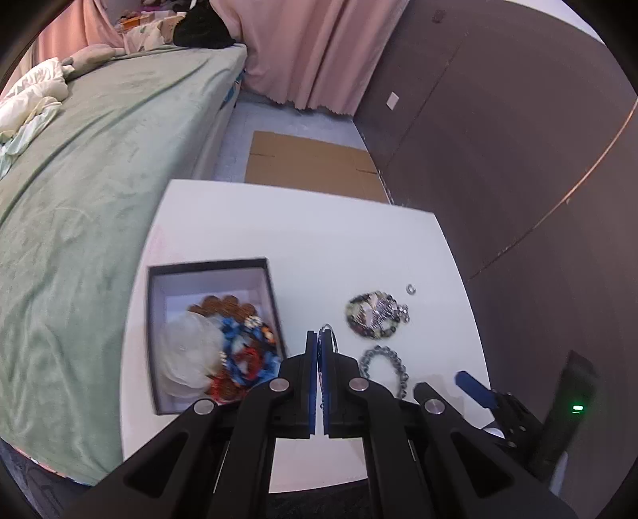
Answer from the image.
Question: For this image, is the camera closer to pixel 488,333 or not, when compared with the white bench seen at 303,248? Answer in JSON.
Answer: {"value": false}

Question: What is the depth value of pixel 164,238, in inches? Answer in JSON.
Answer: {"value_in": 9.6}

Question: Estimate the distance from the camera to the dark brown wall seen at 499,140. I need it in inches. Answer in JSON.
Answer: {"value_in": 20.8}

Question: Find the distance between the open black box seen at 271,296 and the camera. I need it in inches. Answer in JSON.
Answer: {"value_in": 7.7}

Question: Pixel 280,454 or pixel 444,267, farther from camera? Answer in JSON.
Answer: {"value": "pixel 444,267"}

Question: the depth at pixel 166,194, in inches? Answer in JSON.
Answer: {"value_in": 10.7}

